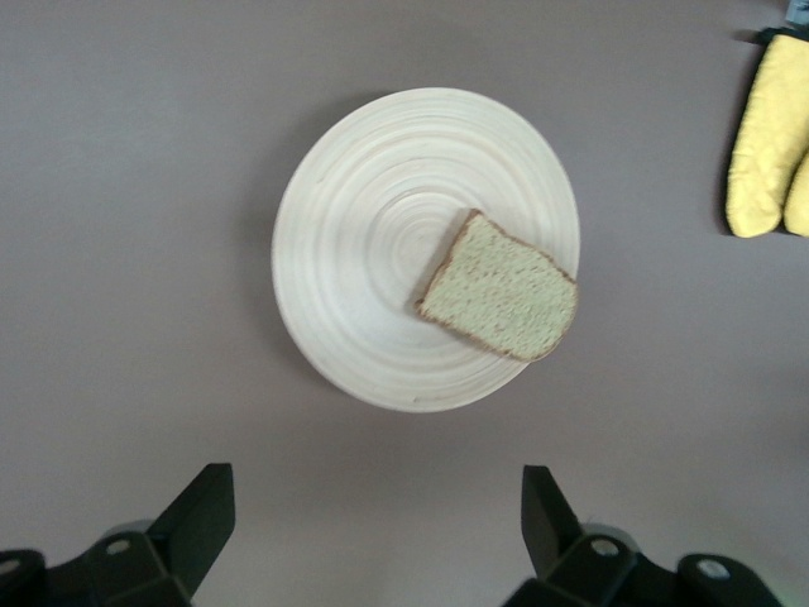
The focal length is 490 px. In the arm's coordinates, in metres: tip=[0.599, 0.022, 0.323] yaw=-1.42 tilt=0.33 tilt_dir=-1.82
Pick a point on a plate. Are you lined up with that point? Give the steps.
Plate: pixel (377, 201)
Where the gripper would land: (298, 314)
Offset right in the image ≈ 0.080 m
Offset up in the image ≈ 0.097 m
Image right, in the arm's axes = (cos(yaw), sin(yaw)) = (cos(-1.42), sin(-1.42)) = (0.150, -0.989)
Image up, in the arm's axes = (-sin(yaw), cos(yaw)) = (0.989, 0.150)
Move = offset right × image right + offset up × image up = 0.080 × (0.150, -0.989) + 0.097 × (0.989, 0.150) = (0.108, -0.065) m
New position = tip + move = (0.599, 0.022) + (0.108, -0.065) = (0.707, -0.043) m
Length of the move = √(0.108² + (-0.065)²) = 0.126 m
Lined up (within 0.02 m)? 0.126 ≥ 0.02, so no
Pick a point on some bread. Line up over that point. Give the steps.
Bread: pixel (498, 291)
Where the gripper would land: (298, 314)
Offset right in the image ≈ 0.195 m
Offset up in the image ≈ 0.007 m
Image right, in the arm's axes = (cos(yaw), sin(yaw)) = (cos(-1.42), sin(-1.42)) = (0.150, -0.989)
Image up, in the arm's axes = (-sin(yaw), cos(yaw)) = (0.989, 0.150)
Move = offset right × image right + offset up × image up = 0.195 × (0.150, -0.989) + 0.007 × (0.989, 0.150) = (0.036, -0.192) m
New position = tip + move = (0.599, 0.022) + (0.036, -0.192) = (0.635, -0.170) m
Length of the move = √(0.036² + (-0.192)²) = 0.195 m
Lined up already (within 0.02 m)? 0.195 ≥ 0.02, so no
